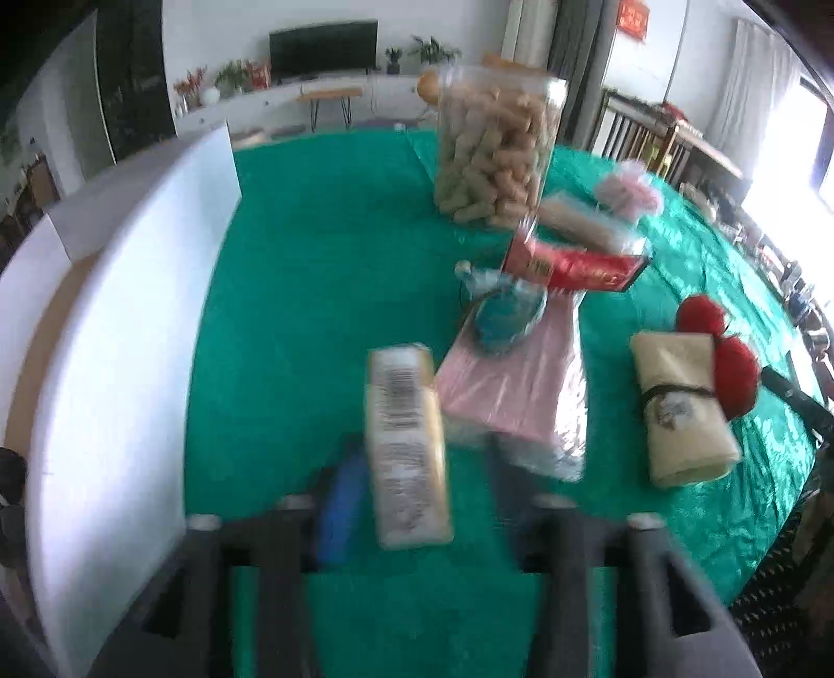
The barcode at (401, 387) is the destination. Which way should the long pink packet be pushed: left or right?
Left.

Is the barcode more than 3 centimetres wide from edge to edge?
No.

